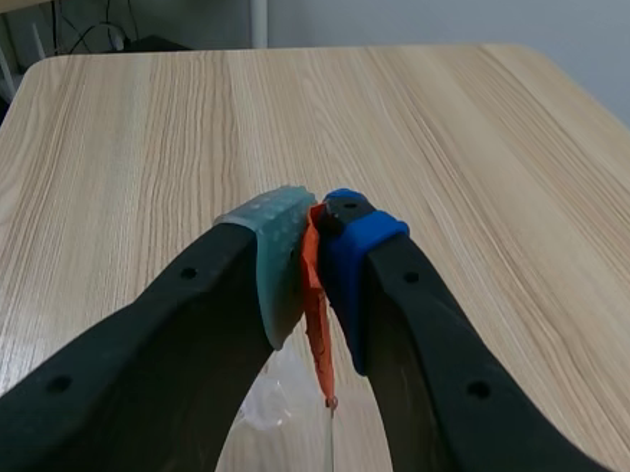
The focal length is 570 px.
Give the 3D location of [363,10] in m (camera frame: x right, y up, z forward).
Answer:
(0.092, 0.431, 1.046)

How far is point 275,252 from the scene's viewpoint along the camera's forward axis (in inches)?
4.02

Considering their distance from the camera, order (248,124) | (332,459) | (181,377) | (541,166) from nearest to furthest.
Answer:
(181,377) → (332,459) → (541,166) → (248,124)

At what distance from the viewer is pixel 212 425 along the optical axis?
3.58 inches

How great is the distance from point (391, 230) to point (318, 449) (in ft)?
0.74

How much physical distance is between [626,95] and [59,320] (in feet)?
2.81

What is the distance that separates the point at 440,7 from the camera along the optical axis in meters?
0.95

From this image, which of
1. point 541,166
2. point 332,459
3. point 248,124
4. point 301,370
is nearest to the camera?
point 332,459

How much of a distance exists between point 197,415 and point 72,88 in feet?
1.83

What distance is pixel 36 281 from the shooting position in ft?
1.24

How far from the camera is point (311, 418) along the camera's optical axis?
309mm

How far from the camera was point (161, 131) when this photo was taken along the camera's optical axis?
0.51 metres

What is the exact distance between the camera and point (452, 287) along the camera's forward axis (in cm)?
38.2

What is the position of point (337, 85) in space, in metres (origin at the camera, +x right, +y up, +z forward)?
(0.024, 0.160, 0.591)

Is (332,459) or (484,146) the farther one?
(484,146)

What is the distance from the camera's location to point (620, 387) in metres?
0.32

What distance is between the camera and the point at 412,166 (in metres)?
0.48

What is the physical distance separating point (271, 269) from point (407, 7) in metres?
0.99

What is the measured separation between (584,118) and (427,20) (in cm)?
49.8

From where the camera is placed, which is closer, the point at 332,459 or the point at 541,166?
the point at 332,459

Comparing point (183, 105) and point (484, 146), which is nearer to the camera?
point (484, 146)

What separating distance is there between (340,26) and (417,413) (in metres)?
1.12

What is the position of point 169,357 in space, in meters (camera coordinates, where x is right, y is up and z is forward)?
(-0.019, -0.016, 0.077)
